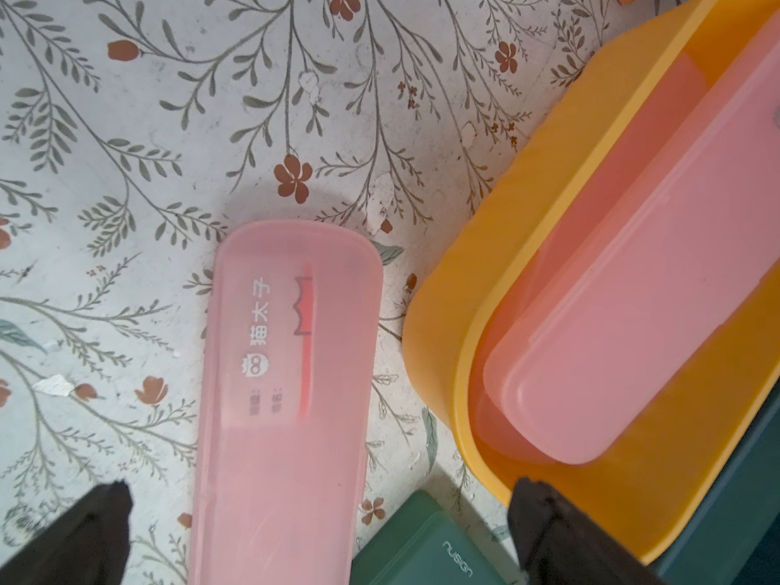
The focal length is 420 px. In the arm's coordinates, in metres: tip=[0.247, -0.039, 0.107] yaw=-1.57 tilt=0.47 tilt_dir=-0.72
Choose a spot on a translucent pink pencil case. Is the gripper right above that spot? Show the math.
Translucent pink pencil case: at (293, 326)
Spot straight below the gripper: (269, 373)
Gap right in the image: about 0.010 m
Gap up in the image: about 0.017 m
Image right, in the arm's axes = (cos(yaw), sin(yaw)) = (cos(-1.57), sin(-1.57)) = (0.001, -1.000)
Image up, in the arm's axes = (-sin(yaw), cos(yaw)) = (1.000, 0.001)
Move = gap right * image right + gap up * image up = 0.010 * (0.001, -1.000) + 0.017 * (1.000, 0.001) = (0.017, -0.010) m
Goal = tip + move = (0.247, -0.039) + (0.017, -0.010) = (0.264, -0.049) m
Length of the move = sqrt(0.017^2 + (-0.010)^2) = 0.01972 m
Lined up (within 0.02 m)? 0.01972 < 0.02, so yes
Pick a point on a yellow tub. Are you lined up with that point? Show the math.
Yellow tub: at (642, 489)
Spot straight below the gripper: (269, 373)
Gap right in the image: about 0.175 m
Gap up in the image: about -0.065 m
Image right, in the arm's axes = (cos(yaw), sin(yaw)) = (cos(-1.57), sin(-1.57)) = (0.001, -1.000)
Image up, in the arm's axes = (-sin(yaw), cos(yaw)) = (1.000, 0.001)
Move = gap right * image right + gap up * image up = 0.175 * (0.001, -1.000) + (-0.065) * (1.000, 0.001) = (-0.065, -0.175) m
Goal = tip + move = (0.247, -0.039) + (-0.065, -0.175) = (0.182, -0.214) m
Length of the move = sqrt((-0.065)^2 + (-0.175)^2) = 0.187 m
Lined up (within 0.02 m)? 0.187 >= 0.02, so no
